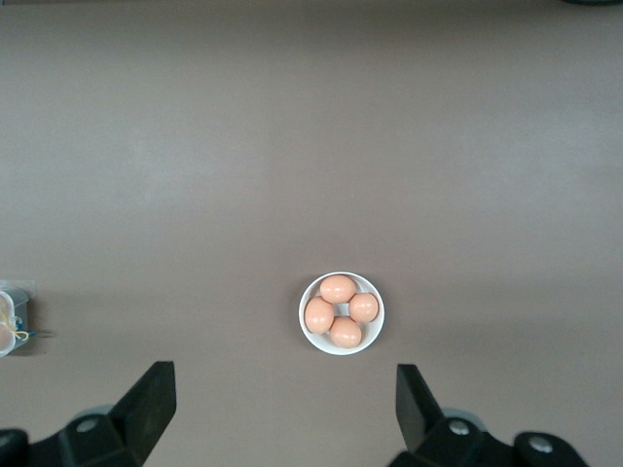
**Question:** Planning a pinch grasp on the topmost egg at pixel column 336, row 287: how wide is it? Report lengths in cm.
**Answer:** roughly 5.0 cm

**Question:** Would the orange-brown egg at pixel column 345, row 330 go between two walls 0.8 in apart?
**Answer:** no

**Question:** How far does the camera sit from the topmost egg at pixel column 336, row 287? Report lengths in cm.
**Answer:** roughly 52.2 cm

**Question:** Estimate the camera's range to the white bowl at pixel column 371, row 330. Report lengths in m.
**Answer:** roughly 0.537 m

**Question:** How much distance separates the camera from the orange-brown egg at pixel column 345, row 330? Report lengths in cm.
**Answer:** roughly 52.3 cm

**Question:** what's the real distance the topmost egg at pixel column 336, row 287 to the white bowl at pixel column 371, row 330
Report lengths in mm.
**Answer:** roughly 83 mm

